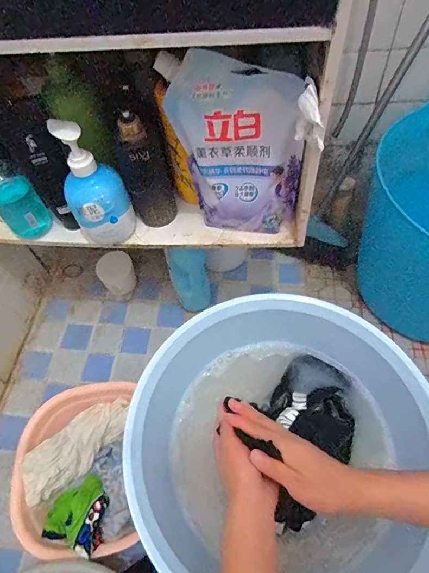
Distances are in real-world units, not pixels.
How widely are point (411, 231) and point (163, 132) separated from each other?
0.720 metres

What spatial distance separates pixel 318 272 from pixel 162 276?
0.415m

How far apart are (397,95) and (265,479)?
829mm

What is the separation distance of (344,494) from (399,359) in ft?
0.713

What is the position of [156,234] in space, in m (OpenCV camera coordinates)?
(-0.098, -0.088, 0.603)

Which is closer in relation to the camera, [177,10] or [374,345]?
[177,10]

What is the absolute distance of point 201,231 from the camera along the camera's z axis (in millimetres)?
596

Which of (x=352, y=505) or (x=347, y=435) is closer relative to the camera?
(x=352, y=505)

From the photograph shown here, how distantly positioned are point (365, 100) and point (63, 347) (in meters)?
0.896

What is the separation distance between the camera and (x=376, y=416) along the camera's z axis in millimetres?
521

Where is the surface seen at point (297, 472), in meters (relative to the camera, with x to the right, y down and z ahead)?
(0.083, 0.187, 0.357)

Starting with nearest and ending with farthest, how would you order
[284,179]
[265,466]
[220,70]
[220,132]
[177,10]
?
[177,10]
[265,466]
[220,70]
[220,132]
[284,179]

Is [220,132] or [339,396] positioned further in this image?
[339,396]

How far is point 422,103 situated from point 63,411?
3.292 ft

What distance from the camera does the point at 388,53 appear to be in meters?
0.703

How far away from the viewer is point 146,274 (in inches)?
37.29

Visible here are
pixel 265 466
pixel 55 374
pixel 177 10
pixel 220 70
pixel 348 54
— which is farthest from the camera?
pixel 55 374

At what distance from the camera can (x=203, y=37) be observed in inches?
12.76

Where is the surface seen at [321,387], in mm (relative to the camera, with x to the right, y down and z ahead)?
(168, 159, 556)

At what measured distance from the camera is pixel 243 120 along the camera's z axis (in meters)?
0.450

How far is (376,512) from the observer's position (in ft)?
1.083

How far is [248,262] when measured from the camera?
97.9cm

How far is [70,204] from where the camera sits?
1.726 feet
